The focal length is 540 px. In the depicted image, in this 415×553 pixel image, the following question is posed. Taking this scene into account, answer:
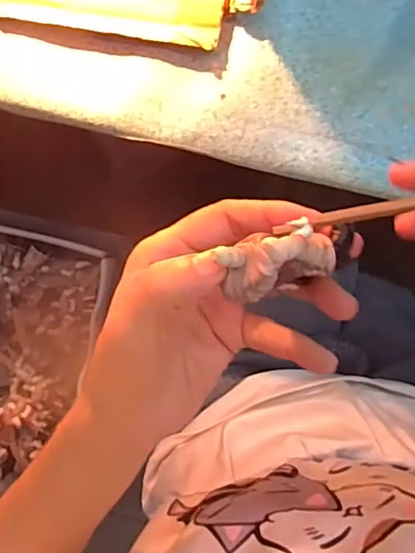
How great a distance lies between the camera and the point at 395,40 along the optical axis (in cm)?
31.5

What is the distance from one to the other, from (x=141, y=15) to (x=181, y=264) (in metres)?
0.189

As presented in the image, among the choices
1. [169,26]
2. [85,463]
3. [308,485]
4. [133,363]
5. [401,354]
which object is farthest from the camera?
[401,354]

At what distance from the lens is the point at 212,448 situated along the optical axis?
1.537ft

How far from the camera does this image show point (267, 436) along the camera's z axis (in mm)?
459

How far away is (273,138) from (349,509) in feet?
0.691

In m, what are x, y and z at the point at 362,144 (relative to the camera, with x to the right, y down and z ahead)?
(0.092, -0.080, 0.322)

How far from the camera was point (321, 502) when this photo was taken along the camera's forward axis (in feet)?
1.045

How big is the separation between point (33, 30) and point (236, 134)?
14.1 cm

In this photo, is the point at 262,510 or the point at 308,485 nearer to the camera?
the point at 262,510

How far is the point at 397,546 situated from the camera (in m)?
0.273

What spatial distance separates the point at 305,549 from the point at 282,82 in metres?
0.250

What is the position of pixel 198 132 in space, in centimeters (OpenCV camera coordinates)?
(-0.6, -8.8, 32.2)

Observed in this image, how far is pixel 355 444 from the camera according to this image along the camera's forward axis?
1.441 ft

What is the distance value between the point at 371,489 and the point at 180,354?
0.157 m

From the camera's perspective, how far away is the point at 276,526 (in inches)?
11.76

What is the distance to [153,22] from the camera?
1.005 ft

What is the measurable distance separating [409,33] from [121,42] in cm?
17.2

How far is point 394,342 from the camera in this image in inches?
20.69

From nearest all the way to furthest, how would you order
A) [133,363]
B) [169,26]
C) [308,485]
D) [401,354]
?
[133,363]
[169,26]
[308,485]
[401,354]

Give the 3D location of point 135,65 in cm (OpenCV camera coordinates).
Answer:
(-4.4, -12.9, 31.9)

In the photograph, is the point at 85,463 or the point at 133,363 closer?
the point at 133,363
